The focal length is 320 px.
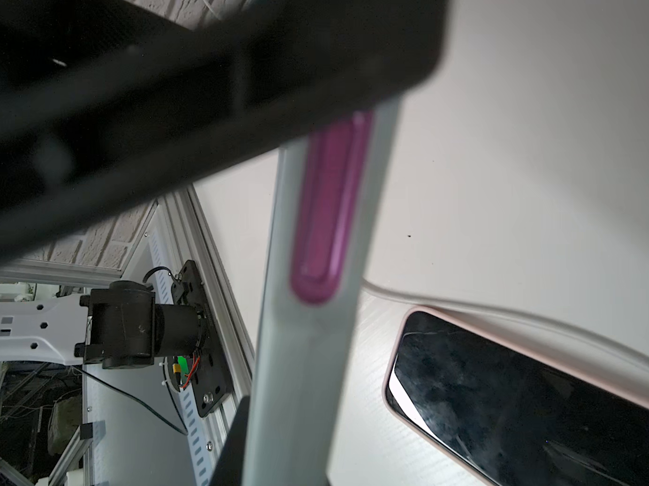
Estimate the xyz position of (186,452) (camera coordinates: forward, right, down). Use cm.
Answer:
(40.7, -18.8, 26.4)

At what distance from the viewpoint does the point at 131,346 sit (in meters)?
0.323

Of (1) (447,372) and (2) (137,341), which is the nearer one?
(1) (447,372)

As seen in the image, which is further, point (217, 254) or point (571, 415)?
point (217, 254)

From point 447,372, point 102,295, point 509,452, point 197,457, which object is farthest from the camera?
point 197,457

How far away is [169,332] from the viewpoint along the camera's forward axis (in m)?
0.371

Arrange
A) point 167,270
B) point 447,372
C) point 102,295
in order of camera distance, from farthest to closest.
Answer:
point 167,270 > point 102,295 > point 447,372

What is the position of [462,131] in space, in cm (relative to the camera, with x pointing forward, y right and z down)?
(24.9, 9.7, -7.6)

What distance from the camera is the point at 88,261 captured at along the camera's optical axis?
0.625 meters

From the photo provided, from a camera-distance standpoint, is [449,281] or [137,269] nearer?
[449,281]

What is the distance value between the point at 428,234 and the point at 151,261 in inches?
20.98

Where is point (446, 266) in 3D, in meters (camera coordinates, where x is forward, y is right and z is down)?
(0.242, 0.083, 0.015)

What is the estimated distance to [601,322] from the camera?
0.192 meters

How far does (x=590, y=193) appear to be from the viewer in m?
0.202

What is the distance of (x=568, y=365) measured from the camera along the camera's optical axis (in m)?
0.196

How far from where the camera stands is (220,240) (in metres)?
0.436

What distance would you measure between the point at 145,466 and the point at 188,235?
353mm

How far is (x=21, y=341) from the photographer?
0.258 m

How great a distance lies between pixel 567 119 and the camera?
0.700 feet

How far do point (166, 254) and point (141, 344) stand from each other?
0.239 m

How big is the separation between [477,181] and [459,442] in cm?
15.9

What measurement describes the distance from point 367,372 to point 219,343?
20.8 centimetres

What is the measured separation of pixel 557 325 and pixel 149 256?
617 millimetres
